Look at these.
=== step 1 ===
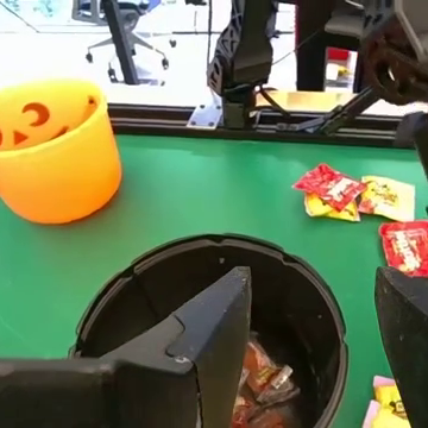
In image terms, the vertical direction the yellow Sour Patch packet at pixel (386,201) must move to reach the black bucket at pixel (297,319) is down.
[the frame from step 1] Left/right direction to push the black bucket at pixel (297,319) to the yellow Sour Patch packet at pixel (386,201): right.
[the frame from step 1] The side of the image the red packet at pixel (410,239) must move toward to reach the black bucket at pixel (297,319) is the left.
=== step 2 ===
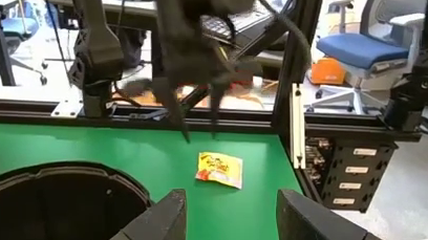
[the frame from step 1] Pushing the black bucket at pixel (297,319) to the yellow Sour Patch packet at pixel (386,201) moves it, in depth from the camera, farther
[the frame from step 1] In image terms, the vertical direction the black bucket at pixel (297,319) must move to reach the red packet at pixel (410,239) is up.
